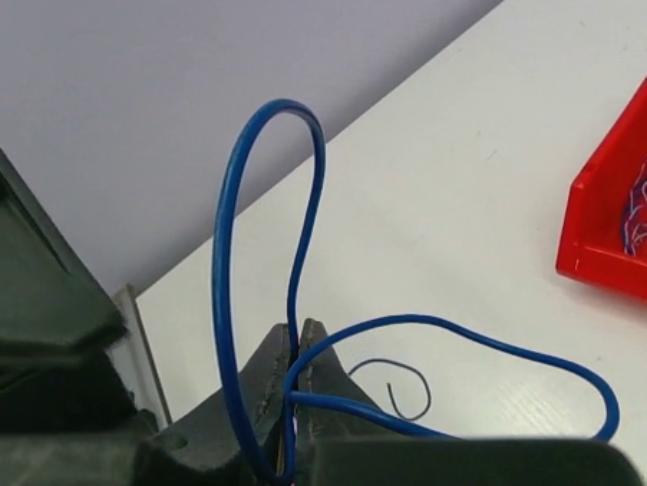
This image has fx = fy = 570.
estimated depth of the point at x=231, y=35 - 59 cm.
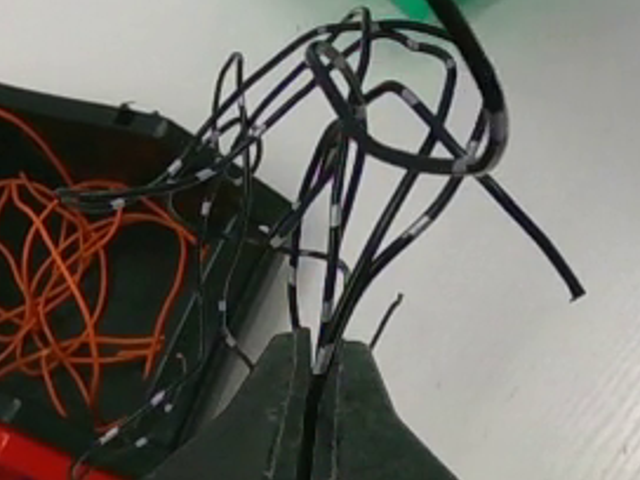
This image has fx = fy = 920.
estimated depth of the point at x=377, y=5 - 43 cm.
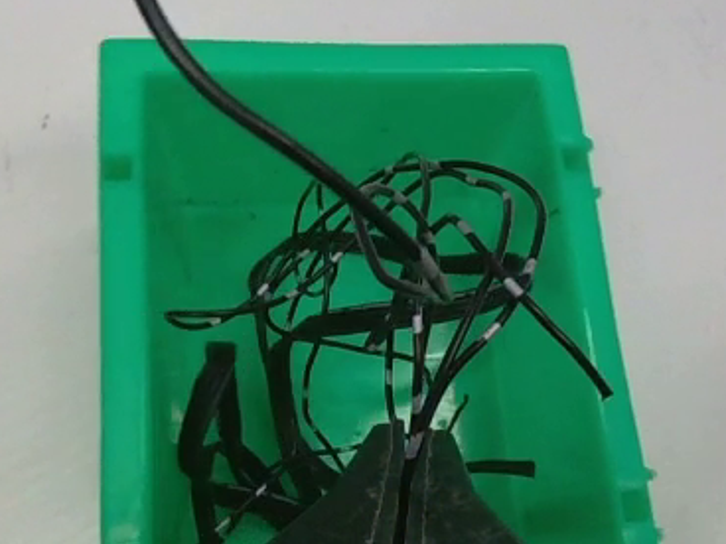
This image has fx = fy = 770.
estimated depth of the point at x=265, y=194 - 25 cm.
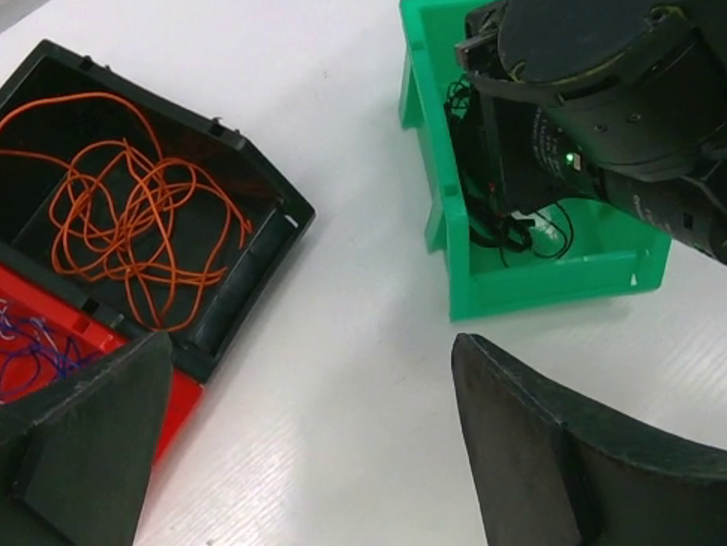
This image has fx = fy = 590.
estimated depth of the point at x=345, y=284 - 36 cm.
